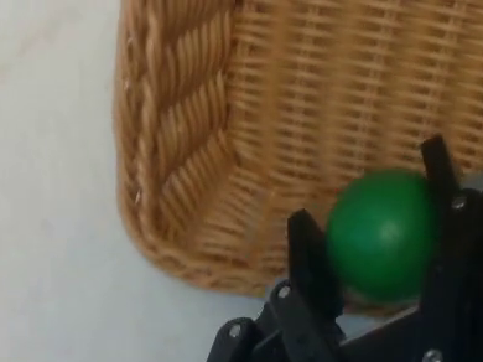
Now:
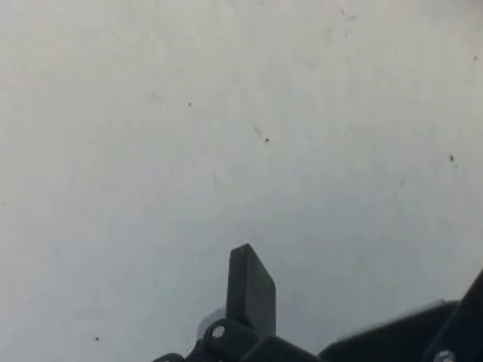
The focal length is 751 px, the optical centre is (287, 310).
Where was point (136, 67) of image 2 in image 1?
out of view
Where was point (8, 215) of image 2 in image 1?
out of view
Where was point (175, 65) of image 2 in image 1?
out of view
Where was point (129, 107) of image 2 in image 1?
out of view
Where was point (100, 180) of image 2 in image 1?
out of view
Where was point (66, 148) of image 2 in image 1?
out of view
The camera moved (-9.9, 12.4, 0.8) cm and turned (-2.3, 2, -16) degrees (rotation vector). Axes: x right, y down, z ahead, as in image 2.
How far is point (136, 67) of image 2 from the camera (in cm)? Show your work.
Same point in image 1: out of view, so can't triangulate
Depth by eye: about 39.4 cm
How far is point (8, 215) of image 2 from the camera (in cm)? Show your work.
Same point in image 1: out of view, so can't triangulate
Depth by eye: about 44.4 cm
